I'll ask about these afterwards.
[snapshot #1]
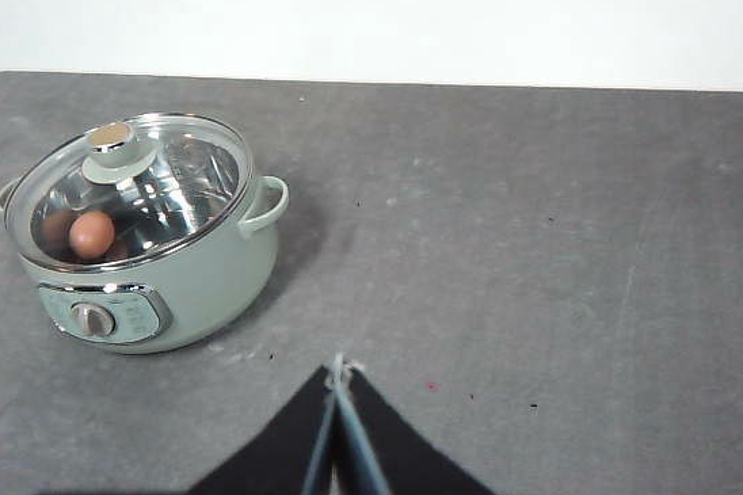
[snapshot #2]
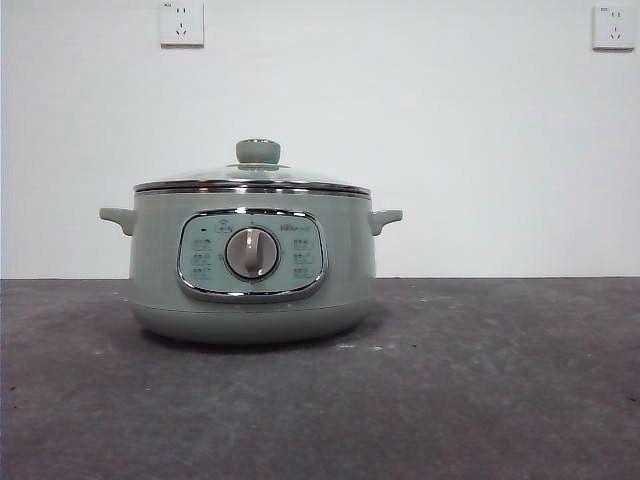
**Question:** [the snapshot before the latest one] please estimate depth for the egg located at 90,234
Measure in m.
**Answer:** 0.628

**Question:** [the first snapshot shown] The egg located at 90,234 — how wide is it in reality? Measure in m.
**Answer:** 0.050

